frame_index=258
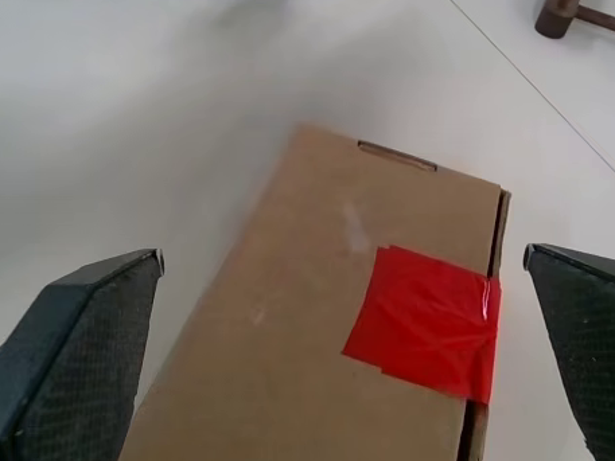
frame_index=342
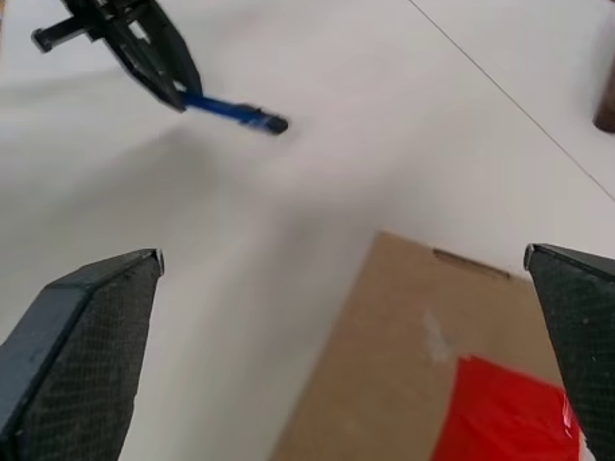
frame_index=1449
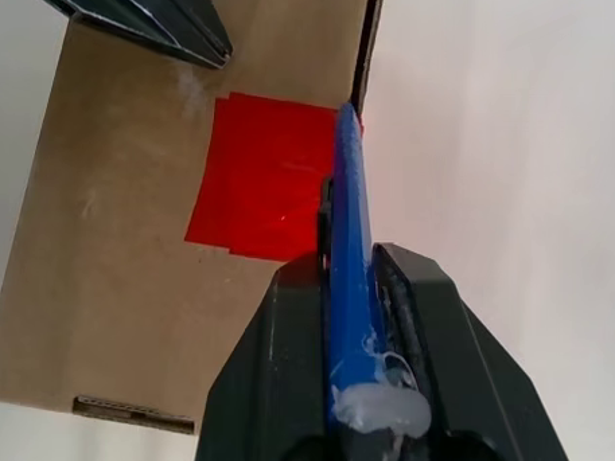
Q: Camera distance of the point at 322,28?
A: 15.1 cm
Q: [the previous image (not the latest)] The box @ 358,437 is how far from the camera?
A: 17.2 cm
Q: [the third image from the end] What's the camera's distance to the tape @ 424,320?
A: 16.8 cm
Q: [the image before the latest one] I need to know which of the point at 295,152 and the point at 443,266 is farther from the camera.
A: the point at 295,152
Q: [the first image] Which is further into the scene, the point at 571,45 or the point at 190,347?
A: the point at 571,45
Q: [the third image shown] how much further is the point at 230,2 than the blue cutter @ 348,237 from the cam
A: 6.8 cm
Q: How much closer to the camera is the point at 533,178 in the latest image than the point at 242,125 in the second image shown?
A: 16.5 cm
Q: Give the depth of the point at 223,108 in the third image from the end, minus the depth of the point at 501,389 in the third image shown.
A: 24.1 cm
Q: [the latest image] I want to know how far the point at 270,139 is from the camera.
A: 14.5 cm
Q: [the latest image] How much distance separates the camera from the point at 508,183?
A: 20.8 cm
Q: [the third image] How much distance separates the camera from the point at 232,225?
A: 14.0 cm
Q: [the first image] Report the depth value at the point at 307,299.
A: 17.0 cm
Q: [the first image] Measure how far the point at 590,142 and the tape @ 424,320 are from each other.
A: 22.1 cm
